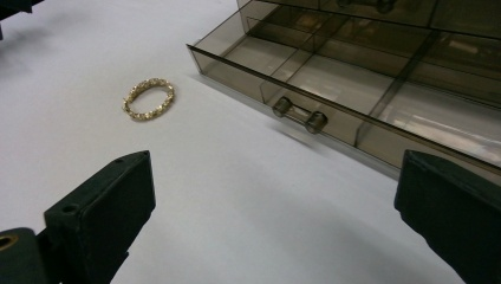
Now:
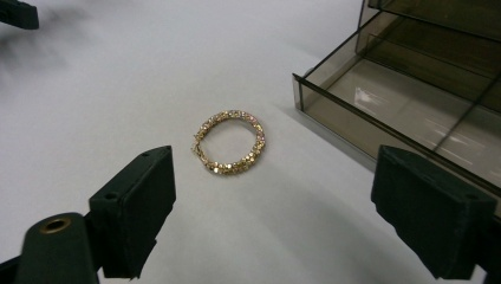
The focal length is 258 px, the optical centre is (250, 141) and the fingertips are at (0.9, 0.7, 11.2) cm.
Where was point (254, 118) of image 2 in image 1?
[168, 83]
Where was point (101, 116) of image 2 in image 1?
[56, 100]
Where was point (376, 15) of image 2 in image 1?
[250, 2]
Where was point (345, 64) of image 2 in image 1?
[236, 41]
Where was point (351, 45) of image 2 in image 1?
[235, 23]
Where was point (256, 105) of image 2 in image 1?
[172, 76]
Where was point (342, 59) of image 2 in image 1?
[227, 34]
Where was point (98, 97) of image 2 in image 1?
[55, 88]
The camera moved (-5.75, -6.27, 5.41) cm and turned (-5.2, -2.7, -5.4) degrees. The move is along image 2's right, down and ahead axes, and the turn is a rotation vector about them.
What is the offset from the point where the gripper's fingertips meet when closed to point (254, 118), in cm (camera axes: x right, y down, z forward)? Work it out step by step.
Same point in image 1: (168, 83)
Lens distortion: small
Without the rotation = (168, 83) rotated by (5.2, 2.7, 5.4) degrees = (186, 52)
Parallax in x = 186 - 254 = -68 px
Pixels from centre = 186 - 250 = -64 px
Depth = (focal length × move right - pixels from centre × move ahead) / parallax = (258 × (-5.75) - (-64) × 5.41) / (-68) = (-1483.5 - (-346.24)) / (-68) = -1137.26 / (-68) = 16.7 cm
Right of the camera = (x - centre x) × depth / focal length = (254 - 250) × 16.7 / 258 = 0.3 cm
Down from the camera = (y - centre y) × depth / focal length = (118 - 141) × 16.7 / 258 = -1.5 cm
From the fingertips = (right, down, depth) - fingertips = (0.3, -1.5, 16.7) - (0.9, 0.7, 11.2) = (-0.6, -2.2, 5.5) cm
Between the fingers? no
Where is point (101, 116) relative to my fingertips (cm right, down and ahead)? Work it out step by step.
Same point in image 1: (56, 100)
Lens distortion: small
Without the rotation = (56, 100) rotated by (5.2, 2.7, 5.4) degrees = (76, 60)
Parallax in y = 60 - 116 = -56 px
Pixels from centre = 60 - 141 = -81 px
Depth = (focal length × move down - pixels from centre × move ahead) / parallax = (258 × (-6.27) - (-81) × 5.41) / (-56) = (-1617.66 - (-438.21)) / (-56) = -1179.45 / (-56) = 21.1 cm
Right of the camera = (x - centre x) × depth / focal length = (101 - 250) × 21.1 / 258 = -12.2 cm
Down from the camera = (y - centre y) × depth / focal length = (116 - 141) × 21.1 / 258 = -2.0 cm
From the fingertips = (right, down, depth) - fingertips = (-12.2, -2.0, 21.1) - (0.9, 0.7, 11.2) = (-13.1, -2.7, 9.9) cm
Between the fingers? no
